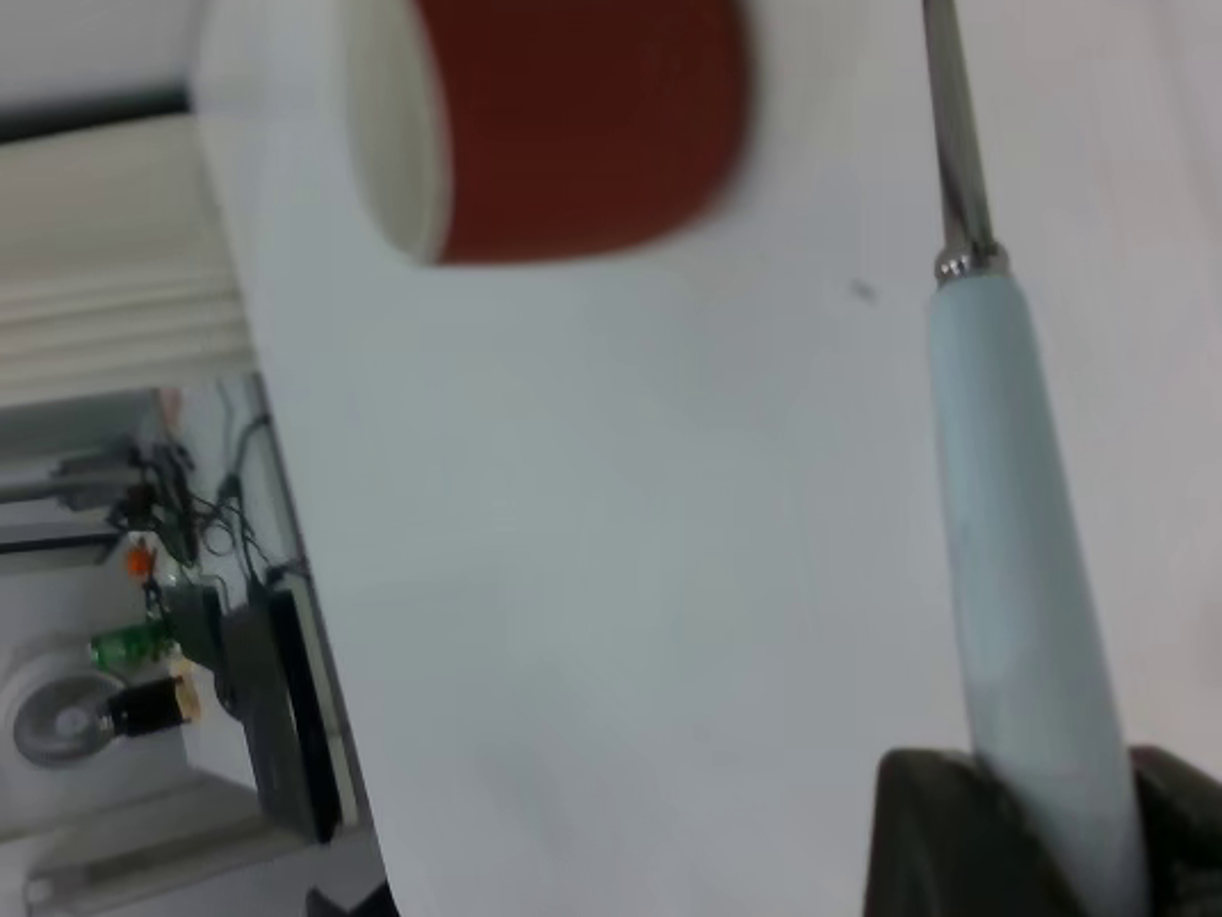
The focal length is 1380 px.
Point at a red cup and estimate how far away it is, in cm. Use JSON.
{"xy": [550, 62], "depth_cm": 32.4}
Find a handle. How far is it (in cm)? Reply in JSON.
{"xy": [1036, 683], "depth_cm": 11.3}
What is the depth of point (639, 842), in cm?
53.9
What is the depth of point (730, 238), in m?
0.380
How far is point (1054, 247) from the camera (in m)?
0.275
